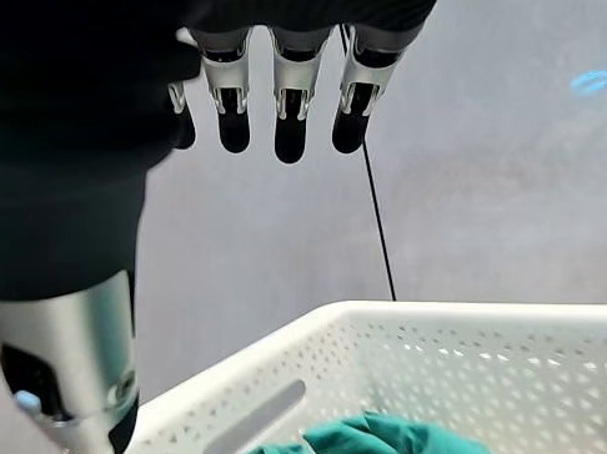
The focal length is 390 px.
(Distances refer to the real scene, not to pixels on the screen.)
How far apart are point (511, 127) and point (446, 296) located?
0.237m

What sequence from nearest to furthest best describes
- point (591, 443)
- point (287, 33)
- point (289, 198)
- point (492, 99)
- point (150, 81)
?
1. point (150, 81)
2. point (287, 33)
3. point (591, 443)
4. point (492, 99)
5. point (289, 198)

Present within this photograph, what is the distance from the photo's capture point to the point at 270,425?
10.94 inches

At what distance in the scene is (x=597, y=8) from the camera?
45.6cm

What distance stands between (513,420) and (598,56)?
1.334 ft

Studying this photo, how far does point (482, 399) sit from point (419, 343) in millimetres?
56

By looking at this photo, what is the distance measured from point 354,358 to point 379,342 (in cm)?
2.7

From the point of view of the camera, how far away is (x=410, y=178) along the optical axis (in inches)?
23.42

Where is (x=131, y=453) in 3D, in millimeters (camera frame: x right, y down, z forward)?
(-97, 128, 207)

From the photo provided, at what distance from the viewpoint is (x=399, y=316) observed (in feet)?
1.064

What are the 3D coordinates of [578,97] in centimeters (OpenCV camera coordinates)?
(30.8, -14.5, 47.8)

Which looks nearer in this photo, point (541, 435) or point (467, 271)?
point (541, 435)

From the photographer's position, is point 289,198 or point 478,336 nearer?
point 478,336

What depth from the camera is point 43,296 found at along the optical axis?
0.056 metres

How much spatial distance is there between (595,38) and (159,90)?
0.552 metres

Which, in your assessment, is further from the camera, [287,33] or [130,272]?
[287,33]

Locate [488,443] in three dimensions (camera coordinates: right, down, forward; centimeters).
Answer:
(13.4, 15.7, 29.0)

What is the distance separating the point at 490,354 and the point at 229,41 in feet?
0.867

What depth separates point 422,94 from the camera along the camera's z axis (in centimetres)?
57.2

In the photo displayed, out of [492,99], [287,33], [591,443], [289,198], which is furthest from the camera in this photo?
[289,198]

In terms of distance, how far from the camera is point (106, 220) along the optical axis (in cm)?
5.8

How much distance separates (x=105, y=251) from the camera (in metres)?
0.060

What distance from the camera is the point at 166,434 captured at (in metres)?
0.223
